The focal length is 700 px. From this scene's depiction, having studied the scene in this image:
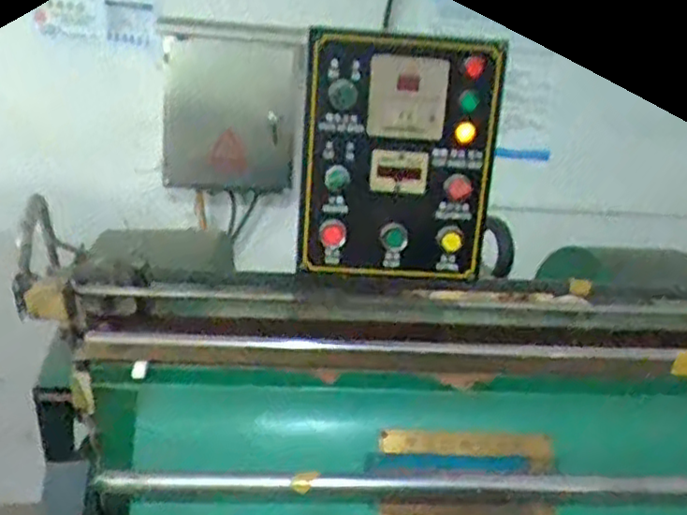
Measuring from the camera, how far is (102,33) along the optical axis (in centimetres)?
207.0

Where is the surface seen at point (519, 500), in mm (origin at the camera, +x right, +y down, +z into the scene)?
(212, 291, 841)

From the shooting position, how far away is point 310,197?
28.20 inches

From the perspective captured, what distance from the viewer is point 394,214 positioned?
28.20 inches

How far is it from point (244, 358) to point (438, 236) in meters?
0.302

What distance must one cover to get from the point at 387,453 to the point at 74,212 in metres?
1.646

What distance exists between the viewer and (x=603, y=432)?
0.944 metres

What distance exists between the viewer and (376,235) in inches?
28.44

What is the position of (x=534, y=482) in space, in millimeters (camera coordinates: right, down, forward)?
(220, 258, 804)

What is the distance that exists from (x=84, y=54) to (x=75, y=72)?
0.061 meters

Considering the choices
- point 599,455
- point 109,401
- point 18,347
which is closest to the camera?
point 109,401

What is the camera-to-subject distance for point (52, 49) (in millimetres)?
2101

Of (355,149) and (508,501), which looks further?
(508,501)

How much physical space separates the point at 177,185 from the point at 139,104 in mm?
262

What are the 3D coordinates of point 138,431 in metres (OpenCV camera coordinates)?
(-0.258, 0.219, 0.883)

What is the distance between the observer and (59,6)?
2077 mm

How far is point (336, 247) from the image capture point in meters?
0.728

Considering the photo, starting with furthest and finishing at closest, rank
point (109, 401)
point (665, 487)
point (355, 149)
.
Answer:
point (109, 401) > point (665, 487) > point (355, 149)

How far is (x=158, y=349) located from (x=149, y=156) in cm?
134.8

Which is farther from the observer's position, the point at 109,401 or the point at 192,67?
the point at 192,67

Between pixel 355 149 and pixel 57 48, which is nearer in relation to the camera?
pixel 355 149

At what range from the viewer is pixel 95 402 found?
884mm

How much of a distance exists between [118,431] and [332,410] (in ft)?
0.895
